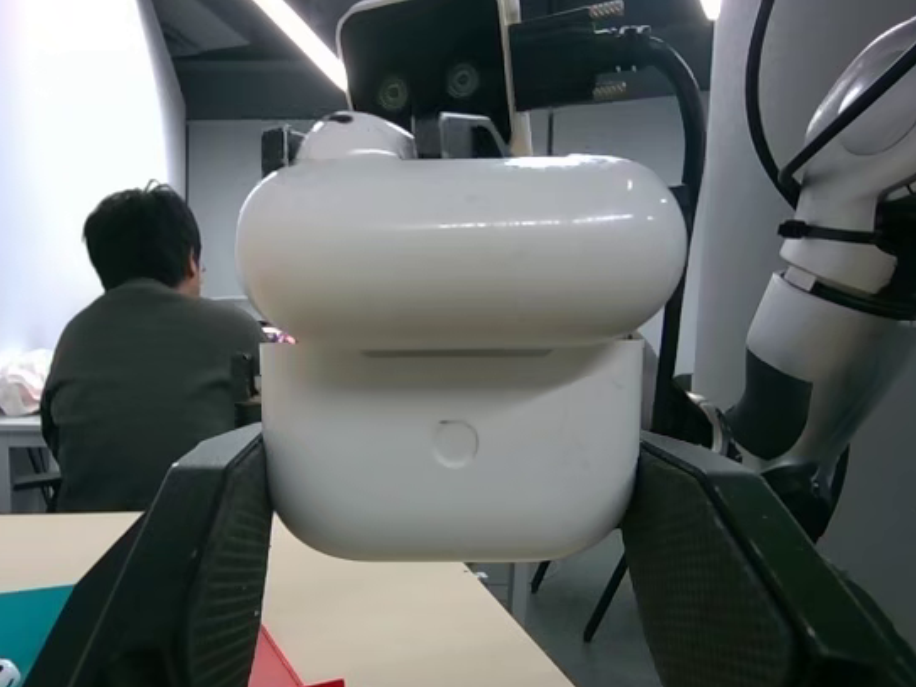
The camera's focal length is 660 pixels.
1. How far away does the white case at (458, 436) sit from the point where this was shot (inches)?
3.3
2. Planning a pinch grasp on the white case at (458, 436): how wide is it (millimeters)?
47
